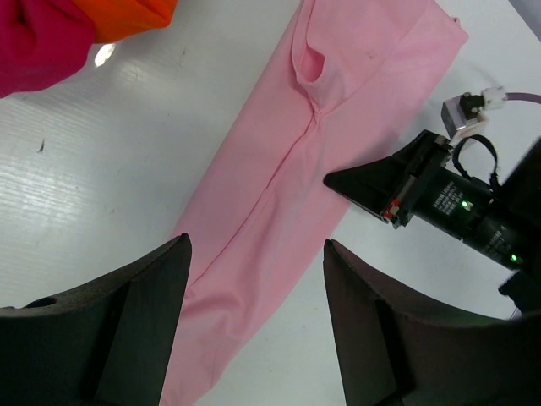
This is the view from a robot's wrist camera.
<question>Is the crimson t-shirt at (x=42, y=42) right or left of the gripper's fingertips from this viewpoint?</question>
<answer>left</answer>
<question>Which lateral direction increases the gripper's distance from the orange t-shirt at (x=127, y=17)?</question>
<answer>right</answer>
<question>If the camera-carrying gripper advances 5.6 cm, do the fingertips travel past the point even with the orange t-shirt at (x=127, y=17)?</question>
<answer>no</answer>
